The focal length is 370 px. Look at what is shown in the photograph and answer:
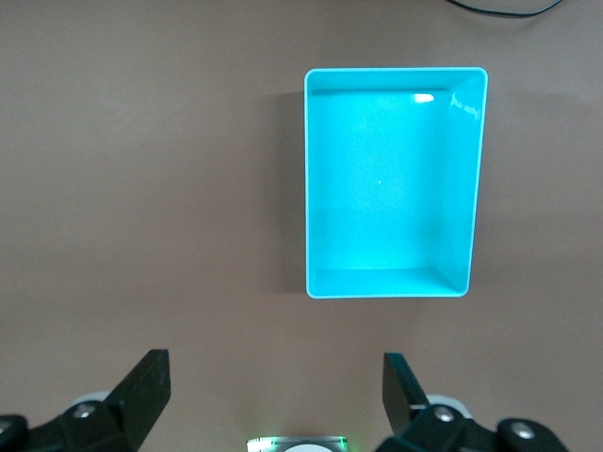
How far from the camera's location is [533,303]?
0.649 m

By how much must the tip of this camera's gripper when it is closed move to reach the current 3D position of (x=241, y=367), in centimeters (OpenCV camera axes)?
(-10.5, 20.2, 51.4)

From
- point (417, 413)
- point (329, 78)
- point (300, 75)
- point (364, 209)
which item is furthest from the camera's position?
point (364, 209)

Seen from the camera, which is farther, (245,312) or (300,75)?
(245,312)

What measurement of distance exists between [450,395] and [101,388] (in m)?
0.666

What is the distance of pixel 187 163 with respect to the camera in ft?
1.964

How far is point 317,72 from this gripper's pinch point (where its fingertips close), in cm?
41.2

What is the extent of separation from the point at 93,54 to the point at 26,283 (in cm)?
41.5

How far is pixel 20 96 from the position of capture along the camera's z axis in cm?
57.7

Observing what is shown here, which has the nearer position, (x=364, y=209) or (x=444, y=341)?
(x=364, y=209)

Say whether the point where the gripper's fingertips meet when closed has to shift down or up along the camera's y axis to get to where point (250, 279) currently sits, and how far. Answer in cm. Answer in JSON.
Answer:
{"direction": "down", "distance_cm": 3.1}

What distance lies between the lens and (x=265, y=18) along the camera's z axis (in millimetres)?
551

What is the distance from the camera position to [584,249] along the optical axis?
24.66 inches

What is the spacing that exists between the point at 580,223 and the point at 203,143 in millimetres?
651

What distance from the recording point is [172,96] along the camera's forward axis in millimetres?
576

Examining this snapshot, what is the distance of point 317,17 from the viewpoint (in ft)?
1.807

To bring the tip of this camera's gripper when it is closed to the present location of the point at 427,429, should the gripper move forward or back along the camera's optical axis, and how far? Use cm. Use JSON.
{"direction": "back", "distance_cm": 6.6}

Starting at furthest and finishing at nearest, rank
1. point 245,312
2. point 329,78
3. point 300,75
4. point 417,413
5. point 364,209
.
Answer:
point 245,312 > point 364,209 > point 300,75 > point 329,78 > point 417,413

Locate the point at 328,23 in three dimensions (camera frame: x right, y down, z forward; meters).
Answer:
(0.038, -0.312, 0.552)

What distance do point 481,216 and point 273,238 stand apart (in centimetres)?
35.6

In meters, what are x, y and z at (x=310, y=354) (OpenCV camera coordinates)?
(0.012, 0.235, 0.672)

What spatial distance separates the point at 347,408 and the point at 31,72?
2.598 ft

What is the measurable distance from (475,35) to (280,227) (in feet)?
1.407

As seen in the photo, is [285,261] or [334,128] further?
[285,261]

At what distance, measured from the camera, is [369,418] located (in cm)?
70.0

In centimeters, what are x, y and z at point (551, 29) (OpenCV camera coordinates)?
(37.9, -30.3, 55.3)

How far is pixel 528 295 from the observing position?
2.117 ft
